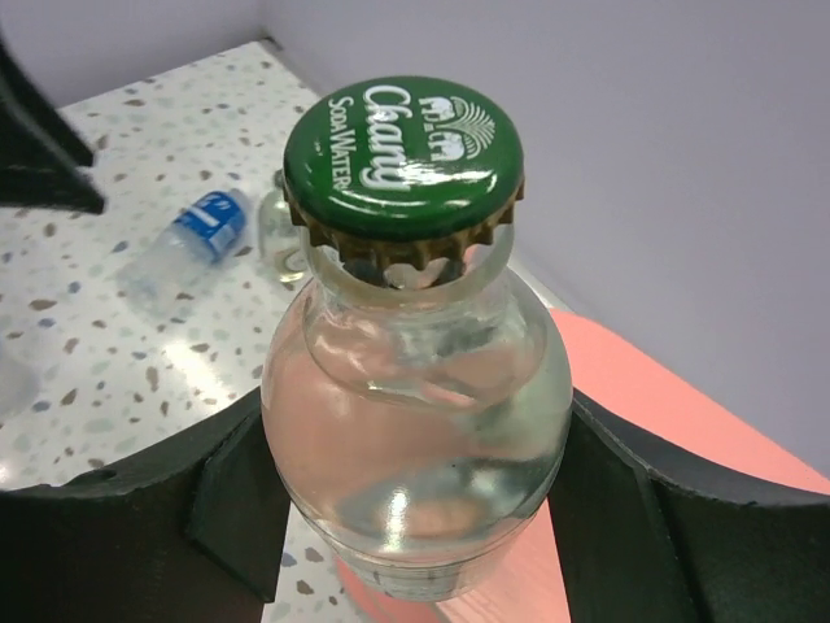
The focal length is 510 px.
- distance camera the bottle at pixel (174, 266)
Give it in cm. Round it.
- 64 cm
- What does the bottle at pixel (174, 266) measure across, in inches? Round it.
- 3 in
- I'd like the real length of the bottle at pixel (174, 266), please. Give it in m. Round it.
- 0.21 m
